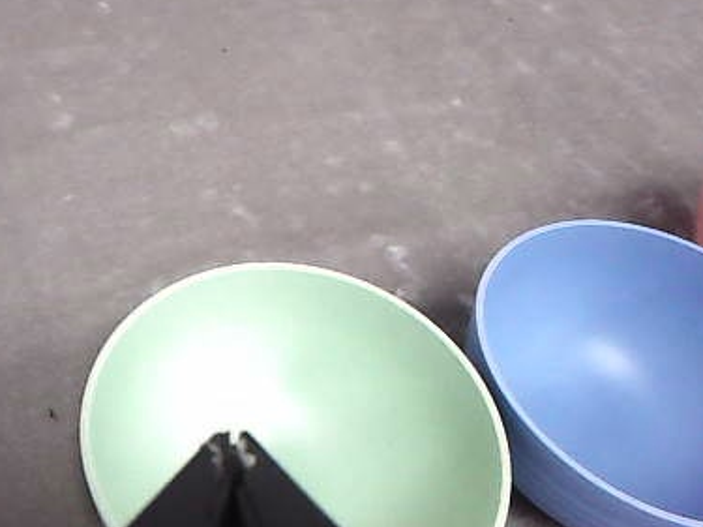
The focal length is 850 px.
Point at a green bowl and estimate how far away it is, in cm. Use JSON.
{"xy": [302, 357], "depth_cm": 36.4}
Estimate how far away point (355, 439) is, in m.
0.36
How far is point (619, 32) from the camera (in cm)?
64.8
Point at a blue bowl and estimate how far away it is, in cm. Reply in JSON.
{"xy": [653, 376], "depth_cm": 39.7}
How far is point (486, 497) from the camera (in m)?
0.30
